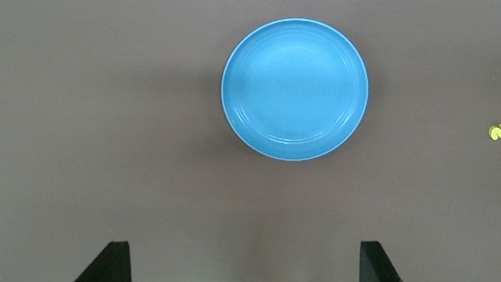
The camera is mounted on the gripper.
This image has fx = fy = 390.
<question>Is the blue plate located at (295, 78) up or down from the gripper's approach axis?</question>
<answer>Up.</answer>
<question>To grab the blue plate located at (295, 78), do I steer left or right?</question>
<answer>Right.</answer>
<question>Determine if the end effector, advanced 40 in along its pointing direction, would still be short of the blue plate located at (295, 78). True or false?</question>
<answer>False.</answer>
